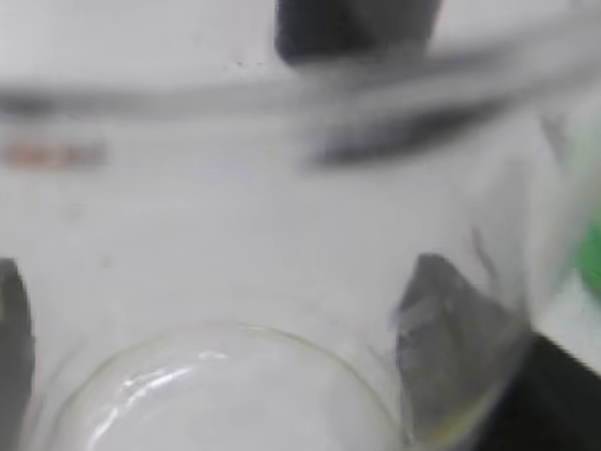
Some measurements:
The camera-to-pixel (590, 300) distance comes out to 0.219 m.
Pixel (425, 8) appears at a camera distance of 0.264 m.
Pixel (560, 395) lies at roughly 0.087 m from the camera.
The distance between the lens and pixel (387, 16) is 0.260 m.
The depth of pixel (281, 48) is 0.283 m.
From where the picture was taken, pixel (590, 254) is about 0.217 m away.
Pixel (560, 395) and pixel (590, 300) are 0.141 m apart.
